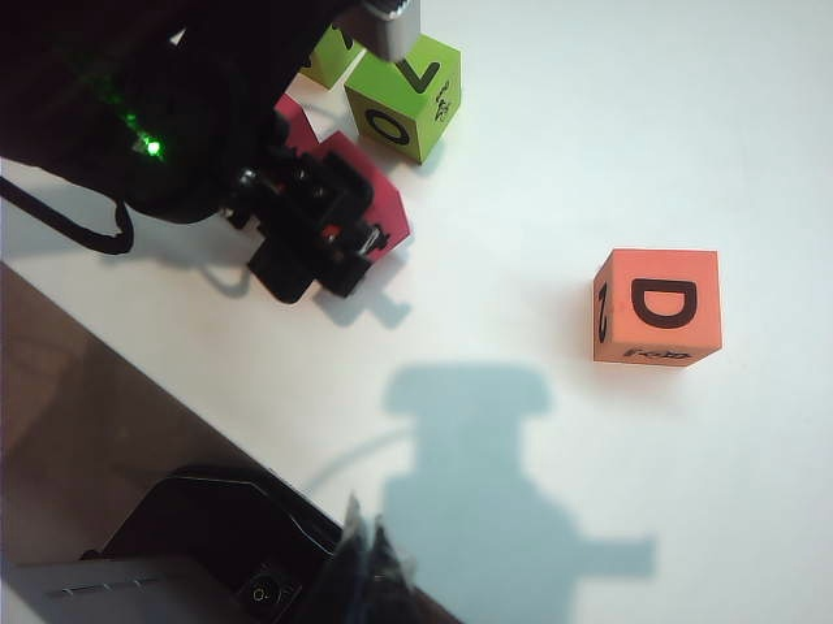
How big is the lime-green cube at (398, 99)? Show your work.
True size ≈ 6.6 cm
Endpoints: (379, 139), (430, 38)
Size in the image = √((430 - 379)² + (139 - 38)²) = 113 px
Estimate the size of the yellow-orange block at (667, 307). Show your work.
True size ≈ 6.3 cm
Endpoints: (594, 307), (719, 307)
Size in the image = 719 - 594 = 125 px
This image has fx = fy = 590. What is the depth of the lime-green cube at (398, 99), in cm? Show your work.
Distance = focal length · true size / size in the image = 590 · 6.6 / 113 = 34.5 cm
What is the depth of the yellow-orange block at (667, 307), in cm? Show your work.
Distance = focal length · true size / size in the image = 590 · 6.3 / 125 = 29.7 cm
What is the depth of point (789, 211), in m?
0.353
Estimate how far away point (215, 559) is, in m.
0.928
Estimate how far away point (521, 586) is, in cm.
31.2
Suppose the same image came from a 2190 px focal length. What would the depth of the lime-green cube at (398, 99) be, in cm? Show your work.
Distance = focal length · true size / size in the image = 2190 · 6.6 / 113 = 127.9 cm
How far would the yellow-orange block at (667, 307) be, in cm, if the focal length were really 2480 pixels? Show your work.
Distance = focal length · true size / size in the image = 2480 · 6.3 / 125 = 125.0 cm
